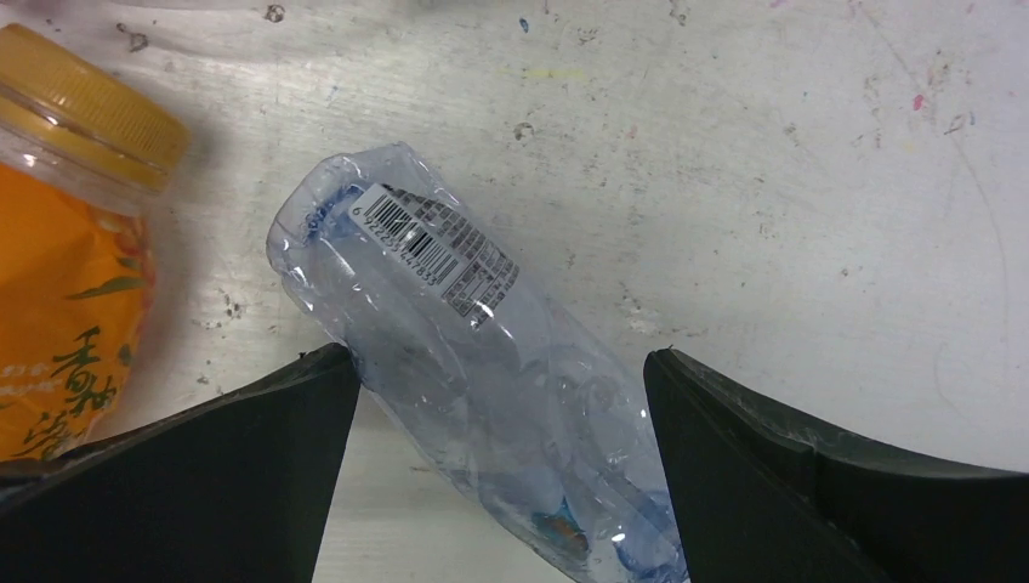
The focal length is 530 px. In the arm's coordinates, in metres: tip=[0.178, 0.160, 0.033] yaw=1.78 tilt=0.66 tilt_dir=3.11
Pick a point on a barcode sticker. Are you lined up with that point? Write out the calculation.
Barcode sticker: at (444, 252)
Going straight down, the gripper lands at: (500, 355)
Offset right in the picture ≈ -0.015 m
Offset up in the picture ≈ 0.031 m
Picture right, in the arm's axes = (cos(yaw), sin(yaw)) = (cos(1.78), sin(1.78)) = (-0.208, 0.978)
Picture up, in the arm's axes = (-sin(yaw), cos(yaw)) = (-0.978, -0.208)
Move = offset right × picture right + offset up × picture up = -0.015 × (-0.208, 0.978) + 0.031 × (-0.978, -0.208) = (-0.027, -0.021) m
Goal = tip + move = (0.178, 0.160) + (-0.027, -0.021) = (0.151, 0.139) m
Distance to move = √((-0.027)² + (-0.021)²) = 0.034 m
Lined up (within 0.02 m)? 0.034 ≥ 0.02, so no
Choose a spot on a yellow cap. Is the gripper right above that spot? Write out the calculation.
Yellow cap: at (66, 103)
Going straight down, the gripper lands at: (500, 355)
Offset right in the picture ≈ -0.094 m
Offset up in the picture ≈ 0.065 m
Picture right, in the arm's axes = (cos(yaw), sin(yaw)) = (cos(1.78), sin(1.78)) = (-0.208, 0.978)
Picture up, in the arm's axes = (-sin(yaw), cos(yaw)) = (-0.978, -0.208)
Move = offset right × picture right + offset up × picture up = -0.094 × (-0.208, 0.978) + 0.065 × (-0.978, -0.208) = (-0.044, -0.105) m
Goal = tip + move = (0.178, 0.160) + (-0.044, -0.105) = (0.134, 0.055) m
Distance to move = √((-0.044)² + (-0.105)²) = 0.114 m
Lined up (within 0.02 m)? 0.114 ≥ 0.02, so no
